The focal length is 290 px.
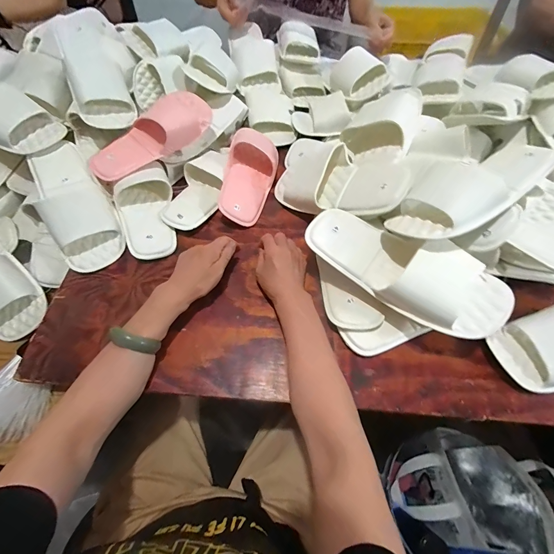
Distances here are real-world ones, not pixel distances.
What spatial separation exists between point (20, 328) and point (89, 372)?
23.4 centimetres

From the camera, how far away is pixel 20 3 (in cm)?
98.0

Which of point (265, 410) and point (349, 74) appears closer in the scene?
point (349, 74)

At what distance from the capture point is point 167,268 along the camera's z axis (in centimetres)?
49.8

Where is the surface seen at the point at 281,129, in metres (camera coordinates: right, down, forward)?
(0.011, -0.330, 0.656)

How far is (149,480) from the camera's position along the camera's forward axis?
1.546 feet

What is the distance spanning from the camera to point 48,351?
1.382 ft

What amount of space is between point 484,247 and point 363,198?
0.562 ft

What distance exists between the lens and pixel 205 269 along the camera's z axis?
427mm

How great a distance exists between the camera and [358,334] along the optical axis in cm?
41.7

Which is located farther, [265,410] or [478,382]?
[265,410]

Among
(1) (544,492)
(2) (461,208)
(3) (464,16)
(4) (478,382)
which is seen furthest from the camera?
(3) (464,16)

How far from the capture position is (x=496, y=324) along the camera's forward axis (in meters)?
0.36

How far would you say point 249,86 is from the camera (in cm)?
70.3

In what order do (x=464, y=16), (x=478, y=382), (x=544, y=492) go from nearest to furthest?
(x=478, y=382) → (x=544, y=492) → (x=464, y=16)

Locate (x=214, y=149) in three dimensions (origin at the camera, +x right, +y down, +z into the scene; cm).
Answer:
(-13.6, -27.8, 64.1)

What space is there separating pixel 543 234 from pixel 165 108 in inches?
26.12

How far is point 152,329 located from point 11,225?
40.2 centimetres

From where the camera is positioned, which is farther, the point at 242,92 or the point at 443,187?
the point at 242,92

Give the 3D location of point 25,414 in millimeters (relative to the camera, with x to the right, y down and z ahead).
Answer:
(-358, 196, 418)

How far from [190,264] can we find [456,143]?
438 mm

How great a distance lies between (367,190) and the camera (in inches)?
17.45

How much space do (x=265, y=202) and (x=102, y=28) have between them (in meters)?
0.57
